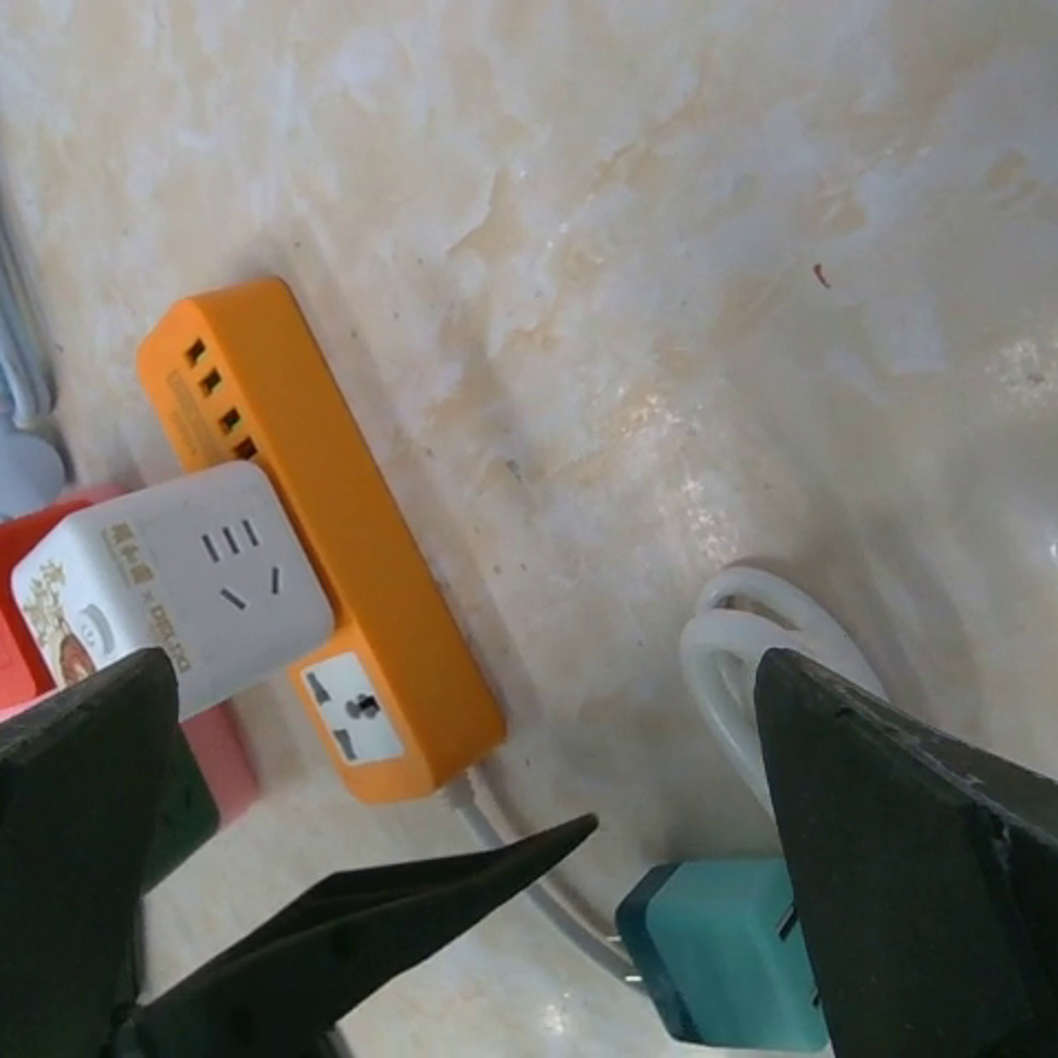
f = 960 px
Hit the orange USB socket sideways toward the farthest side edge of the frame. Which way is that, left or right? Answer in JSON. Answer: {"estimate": "right"}
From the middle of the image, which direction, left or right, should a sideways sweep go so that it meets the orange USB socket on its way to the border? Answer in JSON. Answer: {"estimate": "left"}
